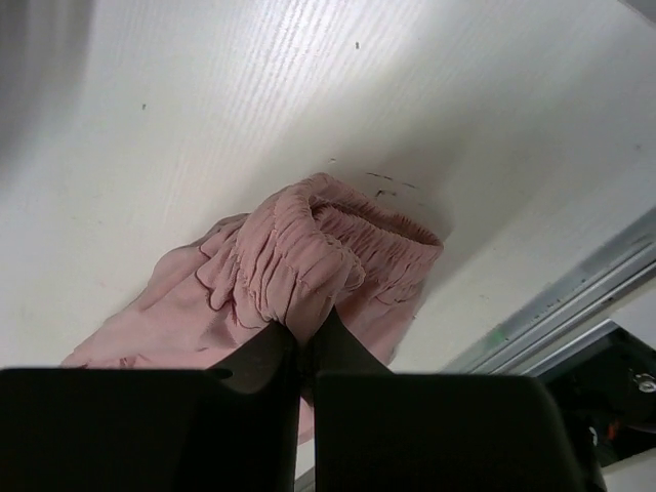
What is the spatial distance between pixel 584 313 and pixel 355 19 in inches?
9.49

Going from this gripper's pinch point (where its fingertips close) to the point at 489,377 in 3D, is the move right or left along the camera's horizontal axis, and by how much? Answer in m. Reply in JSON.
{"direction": "right", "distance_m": 0.020}

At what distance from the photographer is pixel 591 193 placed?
0.227m

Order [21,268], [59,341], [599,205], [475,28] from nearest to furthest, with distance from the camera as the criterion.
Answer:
[475,28]
[599,205]
[21,268]
[59,341]

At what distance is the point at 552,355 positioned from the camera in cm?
29.8

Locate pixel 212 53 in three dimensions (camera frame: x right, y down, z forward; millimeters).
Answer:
(-71, -122, 245)

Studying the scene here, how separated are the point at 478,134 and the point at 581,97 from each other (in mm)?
52

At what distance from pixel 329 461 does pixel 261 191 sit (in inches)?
10.62

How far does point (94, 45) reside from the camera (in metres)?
0.263

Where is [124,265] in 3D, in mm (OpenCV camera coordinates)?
(-190, 13, 372)

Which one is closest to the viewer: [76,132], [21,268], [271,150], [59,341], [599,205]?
[599,205]

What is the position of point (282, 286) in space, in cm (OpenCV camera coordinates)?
(-1.4, 1.1, 12.5)

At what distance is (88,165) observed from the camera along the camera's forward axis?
0.320 meters

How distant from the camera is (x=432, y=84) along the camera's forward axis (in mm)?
221

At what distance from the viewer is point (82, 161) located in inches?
12.56

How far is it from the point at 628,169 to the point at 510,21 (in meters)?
0.103

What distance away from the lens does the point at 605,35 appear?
0.189 meters

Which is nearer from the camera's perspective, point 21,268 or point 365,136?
point 365,136

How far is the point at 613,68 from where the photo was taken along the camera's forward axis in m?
0.194

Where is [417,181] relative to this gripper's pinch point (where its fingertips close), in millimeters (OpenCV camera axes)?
(63, -61, 103)

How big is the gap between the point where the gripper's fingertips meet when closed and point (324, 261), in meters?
0.029

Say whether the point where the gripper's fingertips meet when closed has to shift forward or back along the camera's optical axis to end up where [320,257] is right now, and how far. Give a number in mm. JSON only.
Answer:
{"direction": "back", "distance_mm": 25}

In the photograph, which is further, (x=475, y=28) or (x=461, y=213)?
(x=461, y=213)

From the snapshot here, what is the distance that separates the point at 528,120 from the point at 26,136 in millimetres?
370

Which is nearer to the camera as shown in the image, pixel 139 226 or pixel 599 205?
pixel 599 205

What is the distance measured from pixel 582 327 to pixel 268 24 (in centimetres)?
28.7

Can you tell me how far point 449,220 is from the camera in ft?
0.855
